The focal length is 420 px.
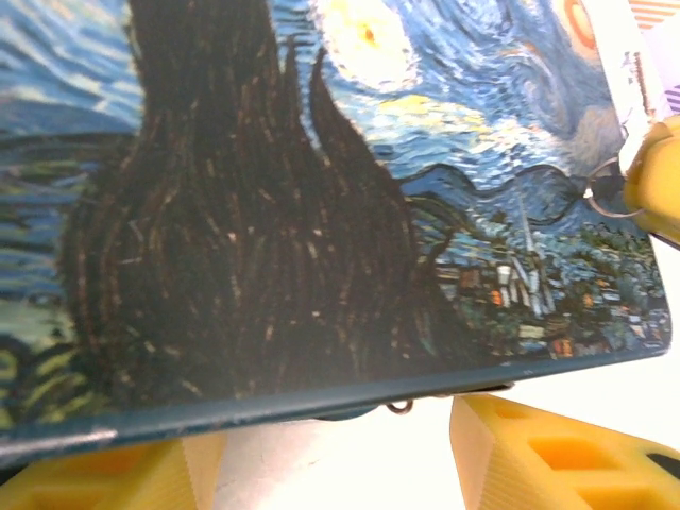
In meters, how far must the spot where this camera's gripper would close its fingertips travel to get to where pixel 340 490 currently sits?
0.051

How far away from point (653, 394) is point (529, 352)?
277 mm

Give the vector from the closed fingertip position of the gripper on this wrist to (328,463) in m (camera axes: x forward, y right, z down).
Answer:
(0.036, -0.002, 0.029)

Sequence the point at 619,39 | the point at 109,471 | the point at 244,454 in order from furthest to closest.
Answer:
the point at 619,39 → the point at 244,454 → the point at 109,471

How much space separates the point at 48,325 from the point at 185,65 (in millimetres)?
32

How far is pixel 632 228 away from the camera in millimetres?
116

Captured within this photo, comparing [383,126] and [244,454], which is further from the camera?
[244,454]

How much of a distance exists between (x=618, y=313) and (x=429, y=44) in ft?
0.251

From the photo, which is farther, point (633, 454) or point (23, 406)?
point (633, 454)

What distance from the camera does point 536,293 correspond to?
8.0 centimetres

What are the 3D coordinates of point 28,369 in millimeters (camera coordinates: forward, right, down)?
(35, -26, 10)

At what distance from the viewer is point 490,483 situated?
72mm

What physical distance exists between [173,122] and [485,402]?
7.4 centimetres

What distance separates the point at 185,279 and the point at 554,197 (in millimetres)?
84

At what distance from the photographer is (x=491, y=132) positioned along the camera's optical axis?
8.5cm

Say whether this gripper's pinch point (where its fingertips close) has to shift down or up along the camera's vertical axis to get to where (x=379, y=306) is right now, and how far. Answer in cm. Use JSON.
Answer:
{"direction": "up", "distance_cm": 2.8}

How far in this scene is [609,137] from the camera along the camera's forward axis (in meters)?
0.123

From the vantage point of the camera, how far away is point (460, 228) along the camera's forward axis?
71mm

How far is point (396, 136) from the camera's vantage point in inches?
2.68

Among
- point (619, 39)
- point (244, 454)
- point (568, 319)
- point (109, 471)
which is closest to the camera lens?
point (109, 471)

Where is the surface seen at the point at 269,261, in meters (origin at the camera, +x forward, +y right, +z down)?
(0.050, -0.008, 0.001)

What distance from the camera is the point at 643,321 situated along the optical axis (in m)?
0.105

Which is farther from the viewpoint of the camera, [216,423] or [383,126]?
[383,126]

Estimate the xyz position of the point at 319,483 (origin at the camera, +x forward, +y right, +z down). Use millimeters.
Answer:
(125, -4, 69)

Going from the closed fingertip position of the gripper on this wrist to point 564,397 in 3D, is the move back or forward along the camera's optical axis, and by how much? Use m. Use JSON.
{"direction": "forward", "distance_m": 0.120}

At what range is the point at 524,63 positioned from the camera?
0.102 m

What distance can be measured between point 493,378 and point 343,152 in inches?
1.71
